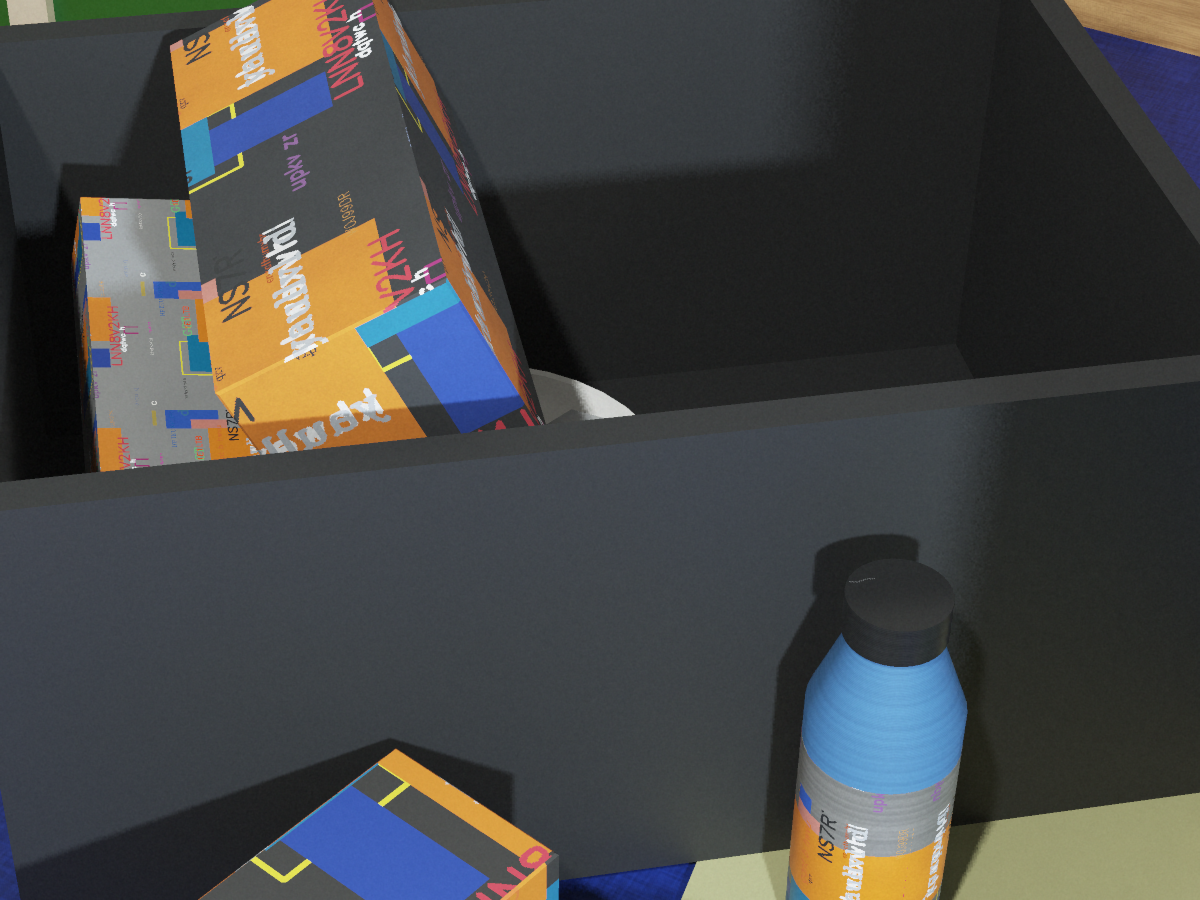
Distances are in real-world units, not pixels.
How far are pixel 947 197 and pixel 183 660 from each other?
393mm

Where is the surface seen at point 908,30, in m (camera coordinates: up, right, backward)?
(0.151, 0.111, -0.907)

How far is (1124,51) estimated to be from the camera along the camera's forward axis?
120.3 cm

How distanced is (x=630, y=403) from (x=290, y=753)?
0.28 meters

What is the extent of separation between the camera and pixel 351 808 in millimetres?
700

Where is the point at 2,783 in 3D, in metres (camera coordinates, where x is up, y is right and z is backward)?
(-0.094, -0.168, -0.707)

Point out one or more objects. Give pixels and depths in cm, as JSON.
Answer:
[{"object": "box", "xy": [340, 234], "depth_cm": 71.3}]

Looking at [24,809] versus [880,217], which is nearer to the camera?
[24,809]

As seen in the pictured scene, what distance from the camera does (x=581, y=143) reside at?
2.983ft

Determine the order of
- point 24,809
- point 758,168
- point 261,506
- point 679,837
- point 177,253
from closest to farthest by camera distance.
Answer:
point 261,506, point 24,809, point 679,837, point 177,253, point 758,168

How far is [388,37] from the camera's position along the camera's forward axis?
0.80 metres

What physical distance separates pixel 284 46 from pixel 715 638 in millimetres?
240

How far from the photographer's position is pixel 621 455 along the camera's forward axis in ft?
2.23

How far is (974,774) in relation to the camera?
786 mm

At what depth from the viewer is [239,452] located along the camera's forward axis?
2.601 feet

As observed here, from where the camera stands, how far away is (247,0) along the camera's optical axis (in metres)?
2.46

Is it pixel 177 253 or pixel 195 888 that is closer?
pixel 195 888

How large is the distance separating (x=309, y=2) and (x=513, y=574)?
228 mm
